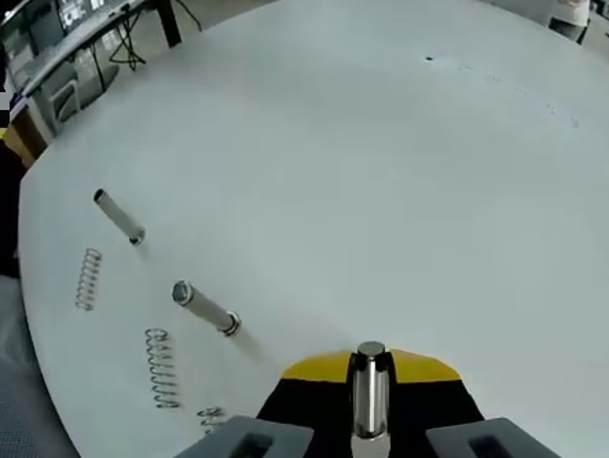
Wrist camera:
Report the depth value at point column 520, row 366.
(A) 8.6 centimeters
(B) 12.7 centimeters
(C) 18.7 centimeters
B
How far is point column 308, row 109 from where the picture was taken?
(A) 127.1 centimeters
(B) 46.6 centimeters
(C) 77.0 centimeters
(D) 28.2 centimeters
D
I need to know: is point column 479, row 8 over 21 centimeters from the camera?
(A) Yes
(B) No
A
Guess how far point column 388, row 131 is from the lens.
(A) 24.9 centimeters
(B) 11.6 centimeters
A
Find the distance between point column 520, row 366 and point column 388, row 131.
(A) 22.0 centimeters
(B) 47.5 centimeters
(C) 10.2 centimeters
A
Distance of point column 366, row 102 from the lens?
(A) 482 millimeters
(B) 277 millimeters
B
